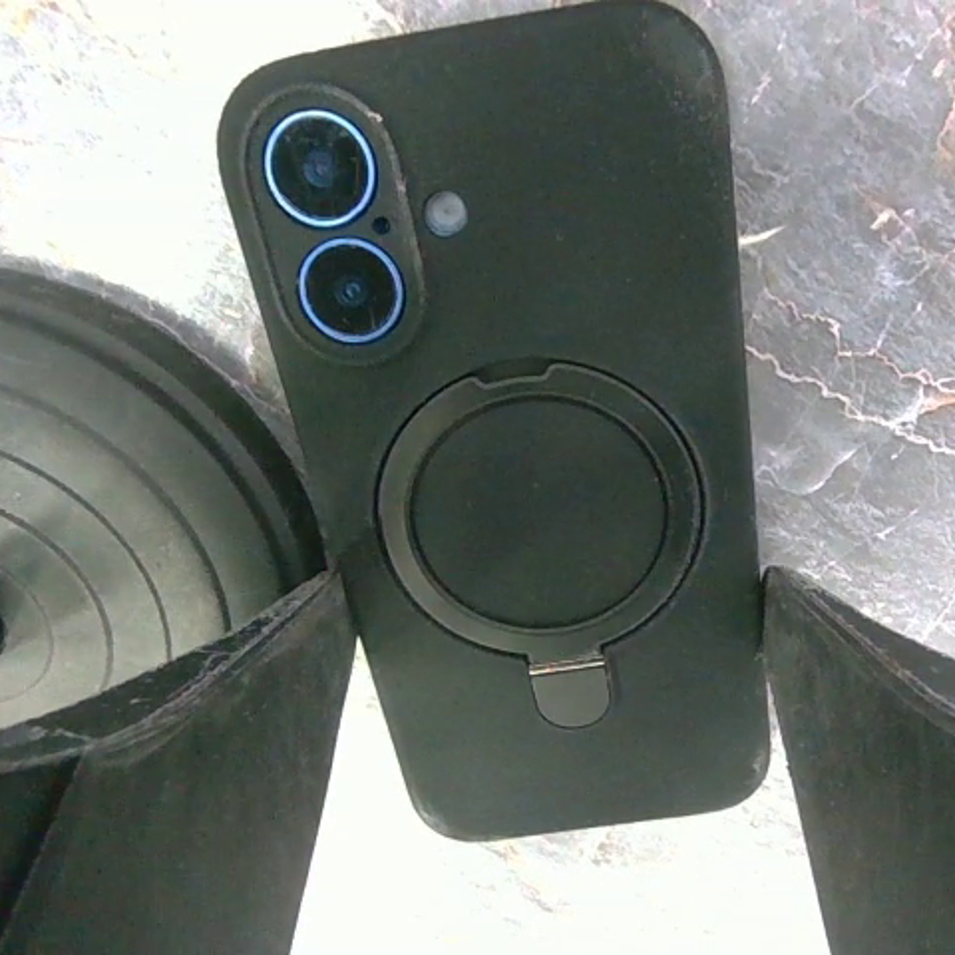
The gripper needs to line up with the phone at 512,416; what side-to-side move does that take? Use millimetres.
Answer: 7 left
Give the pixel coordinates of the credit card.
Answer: not found
